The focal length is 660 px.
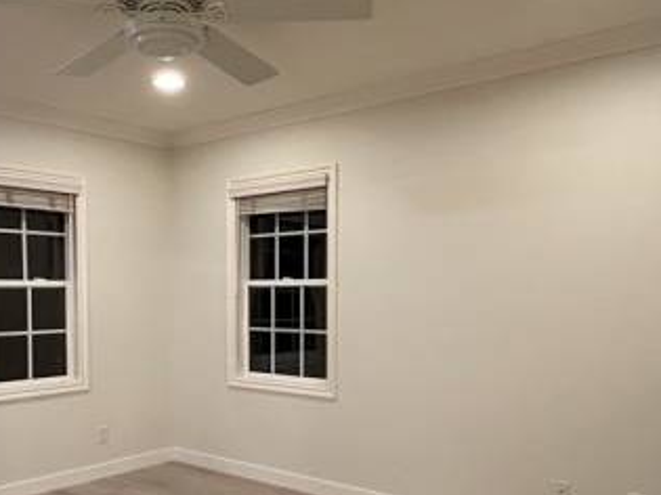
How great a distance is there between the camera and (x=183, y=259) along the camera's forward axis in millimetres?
5229

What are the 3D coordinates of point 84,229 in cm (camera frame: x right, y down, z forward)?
(-181, -12, 467)

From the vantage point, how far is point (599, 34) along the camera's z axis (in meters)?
3.55

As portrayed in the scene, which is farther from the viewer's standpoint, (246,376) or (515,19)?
(246,376)

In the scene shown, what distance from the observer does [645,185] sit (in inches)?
137

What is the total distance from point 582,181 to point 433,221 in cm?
82

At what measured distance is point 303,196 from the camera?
4725mm

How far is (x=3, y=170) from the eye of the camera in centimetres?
417

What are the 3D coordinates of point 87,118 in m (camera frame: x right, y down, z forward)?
(-1.76, -0.90, 4.65)

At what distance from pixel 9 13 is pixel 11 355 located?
2.37 m

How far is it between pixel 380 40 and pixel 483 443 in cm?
224

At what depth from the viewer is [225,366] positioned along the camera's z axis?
4.92 meters

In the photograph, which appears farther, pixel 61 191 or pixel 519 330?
pixel 61 191

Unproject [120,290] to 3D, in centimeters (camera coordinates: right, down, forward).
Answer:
(-163, 34, 491)

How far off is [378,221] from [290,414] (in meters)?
1.48

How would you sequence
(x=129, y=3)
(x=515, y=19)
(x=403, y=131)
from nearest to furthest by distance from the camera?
(x=129, y=3) < (x=515, y=19) < (x=403, y=131)

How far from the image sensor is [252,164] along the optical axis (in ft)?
16.1

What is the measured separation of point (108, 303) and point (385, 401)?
2185 millimetres

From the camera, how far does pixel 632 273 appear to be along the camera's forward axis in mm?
3472

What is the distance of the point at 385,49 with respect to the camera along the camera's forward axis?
3.65m

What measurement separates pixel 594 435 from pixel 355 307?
156cm

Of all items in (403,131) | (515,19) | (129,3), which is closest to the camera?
(129,3)

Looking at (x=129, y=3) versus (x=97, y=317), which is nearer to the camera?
(x=129, y=3)
